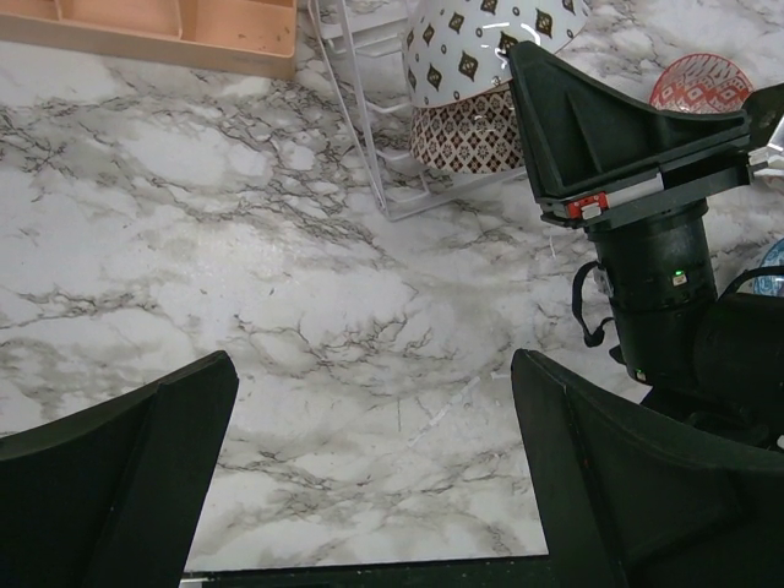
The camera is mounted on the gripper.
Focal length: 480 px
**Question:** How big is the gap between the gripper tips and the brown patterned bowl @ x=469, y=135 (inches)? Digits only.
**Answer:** 8.4

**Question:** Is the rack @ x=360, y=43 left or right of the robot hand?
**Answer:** left

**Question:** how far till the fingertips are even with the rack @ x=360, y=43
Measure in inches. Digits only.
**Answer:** 14.2

